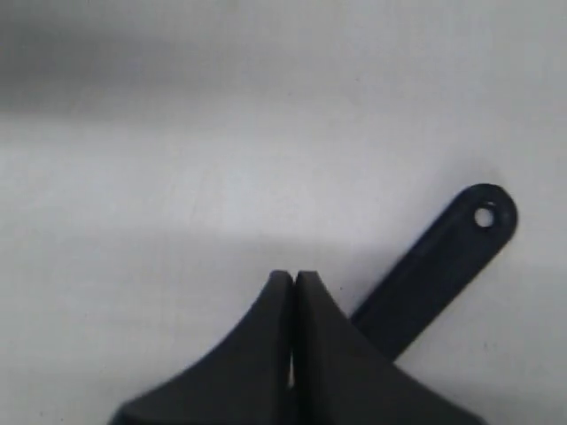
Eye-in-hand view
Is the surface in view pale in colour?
Yes, it is pale.
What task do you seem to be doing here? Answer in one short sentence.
I seem to be reaching for or handling an item on a pale surface.
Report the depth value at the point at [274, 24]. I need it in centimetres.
18.8
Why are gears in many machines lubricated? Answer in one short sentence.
Lubrication reduces friction and wear between the gear teeth.
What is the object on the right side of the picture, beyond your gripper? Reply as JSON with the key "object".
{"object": "flat black handle-like piece with a rounded end and a hole"}
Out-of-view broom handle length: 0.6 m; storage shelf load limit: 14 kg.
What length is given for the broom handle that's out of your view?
0.6 m
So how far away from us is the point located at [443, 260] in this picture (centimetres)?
16.5
